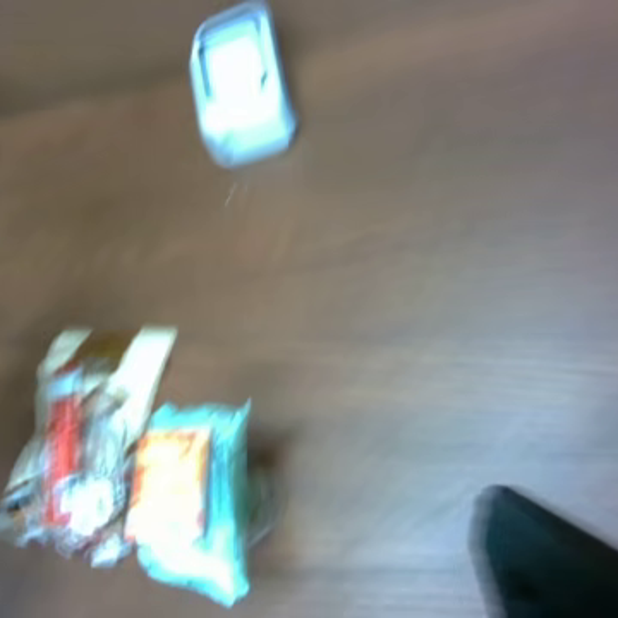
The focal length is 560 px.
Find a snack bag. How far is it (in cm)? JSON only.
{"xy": [189, 505], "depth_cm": 37.5}
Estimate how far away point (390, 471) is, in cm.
45.3
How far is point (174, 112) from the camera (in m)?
0.714
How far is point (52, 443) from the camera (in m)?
0.565
